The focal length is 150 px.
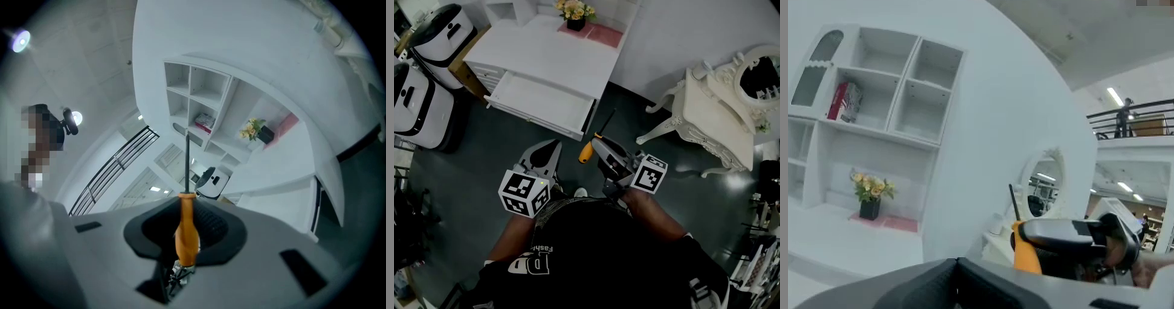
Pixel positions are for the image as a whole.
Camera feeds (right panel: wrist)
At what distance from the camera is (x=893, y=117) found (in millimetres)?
737

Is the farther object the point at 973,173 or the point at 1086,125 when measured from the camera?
the point at 1086,125

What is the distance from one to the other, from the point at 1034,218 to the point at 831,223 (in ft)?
4.865

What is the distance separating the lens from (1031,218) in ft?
4.051

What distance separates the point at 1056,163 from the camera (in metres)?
1.464

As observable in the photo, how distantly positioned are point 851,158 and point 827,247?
647 millimetres

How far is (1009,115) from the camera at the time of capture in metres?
1.288

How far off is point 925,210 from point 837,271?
20.27 inches

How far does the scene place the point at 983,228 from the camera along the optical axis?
1.122 m

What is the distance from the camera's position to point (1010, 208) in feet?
3.969

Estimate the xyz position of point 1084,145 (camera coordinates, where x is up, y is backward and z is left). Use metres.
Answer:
(0.148, -1.728, -1.267)

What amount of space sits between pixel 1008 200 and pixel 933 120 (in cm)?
86.4

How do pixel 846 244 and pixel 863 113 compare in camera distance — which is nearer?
pixel 846 244

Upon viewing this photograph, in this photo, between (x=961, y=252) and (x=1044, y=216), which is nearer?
(x=961, y=252)

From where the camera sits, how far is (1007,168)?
124.4cm

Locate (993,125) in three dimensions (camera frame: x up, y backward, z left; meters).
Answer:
(0.234, -1.222, -0.099)

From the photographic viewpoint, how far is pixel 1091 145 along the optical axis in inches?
70.97

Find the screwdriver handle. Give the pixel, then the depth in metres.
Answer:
[1025, 245], 0.130 metres
